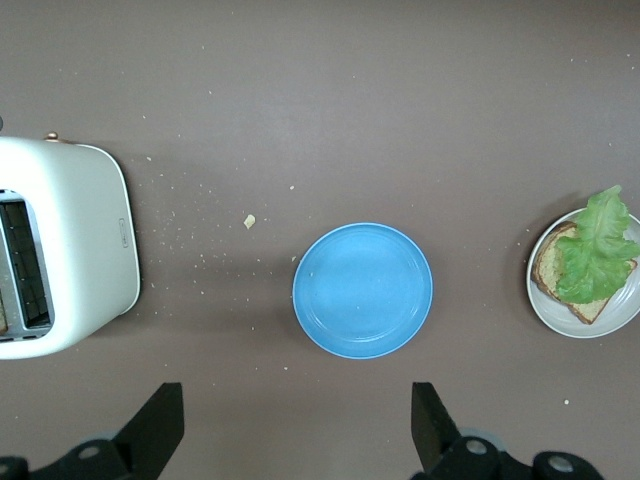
The blue plate seen at <363, 284> measures 7.8 in across.
Going straight from the blue plate seen at <363, 284> to the sandwich seen at <585, 260> covers 12.5 in.
The distance from the toast seen at <545, 274> to the toaster seen at <70, 269> is 23.8 in.
